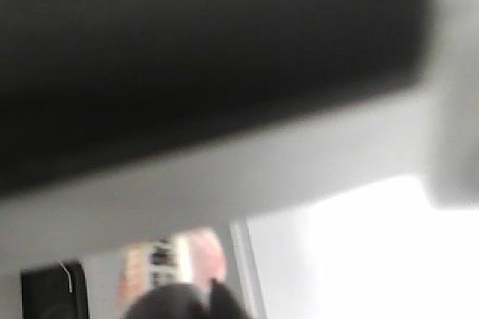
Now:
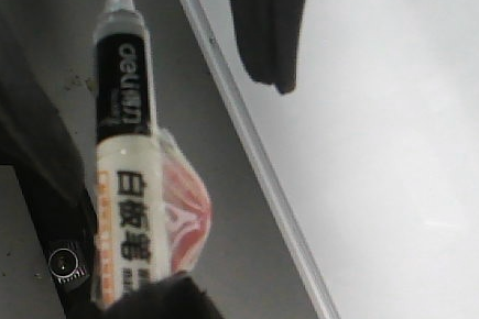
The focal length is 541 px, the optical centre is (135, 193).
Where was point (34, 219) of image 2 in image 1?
[25, 299]
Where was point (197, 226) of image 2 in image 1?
moved
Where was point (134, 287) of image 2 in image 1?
moved
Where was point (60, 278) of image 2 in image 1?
out of view
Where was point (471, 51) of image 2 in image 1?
out of view
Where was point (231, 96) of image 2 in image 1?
[245, 266]
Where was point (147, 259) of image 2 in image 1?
moved
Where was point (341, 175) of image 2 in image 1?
out of view
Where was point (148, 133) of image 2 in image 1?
moved
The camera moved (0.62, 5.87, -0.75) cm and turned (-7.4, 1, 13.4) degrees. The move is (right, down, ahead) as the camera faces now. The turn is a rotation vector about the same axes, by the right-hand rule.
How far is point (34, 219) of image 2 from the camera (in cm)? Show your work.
Match in image 1: (25, 299)
Lens distortion: small
Without the rotation = (25, 299) rotated by (7.4, -1, -13.4) degrees = (37, 252)
Disparity in y = 252 - 219 = 33 px
Pixels from centre = 252 - 193 = 59 px
Depth = (focal length * move down - pixels from centre * move ahead) / disparity = (541 * 5.87 - 59 * (-0.75)) / 33 = (3175.67 - (-44.25)) / 33 = 3219.92 / 33 = 97.6 cm
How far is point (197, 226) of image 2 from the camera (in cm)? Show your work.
Match in image 1: it moved, so can't triangulate
Depth by eye: about 13.8 cm
